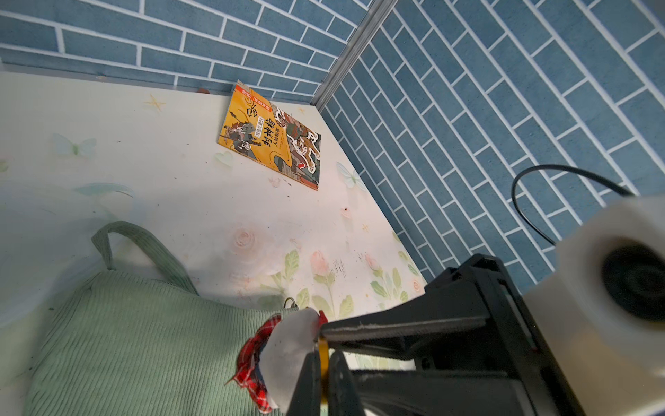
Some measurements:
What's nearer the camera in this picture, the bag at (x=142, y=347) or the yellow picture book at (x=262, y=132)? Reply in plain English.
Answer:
The bag is closer to the camera.
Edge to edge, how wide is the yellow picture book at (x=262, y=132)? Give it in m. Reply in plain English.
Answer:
Close to 0.222 m.
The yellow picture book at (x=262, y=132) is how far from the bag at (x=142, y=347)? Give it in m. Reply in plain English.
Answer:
Around 0.401 m, point to point.
